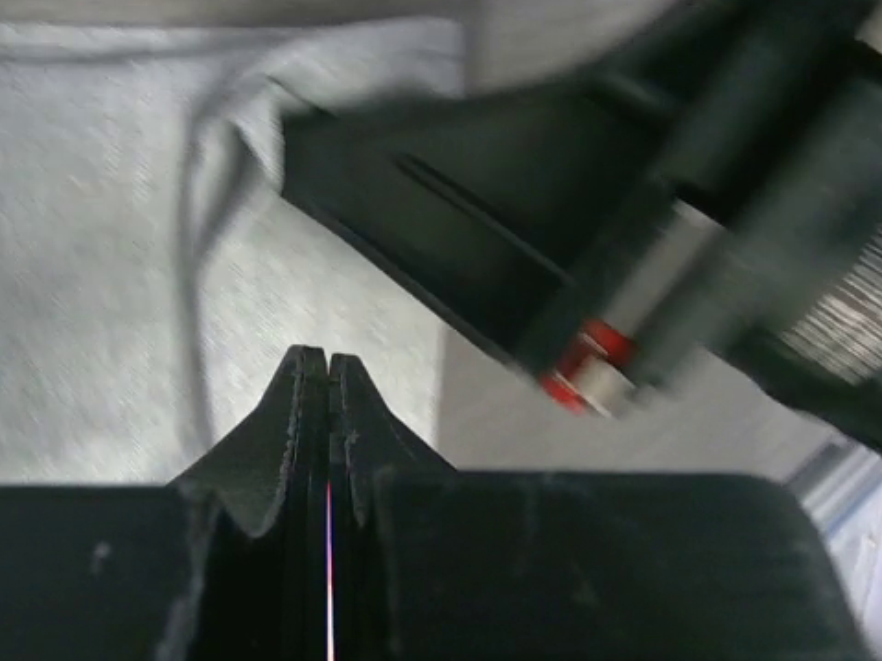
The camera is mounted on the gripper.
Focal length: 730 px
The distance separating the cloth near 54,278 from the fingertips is 70 mm.
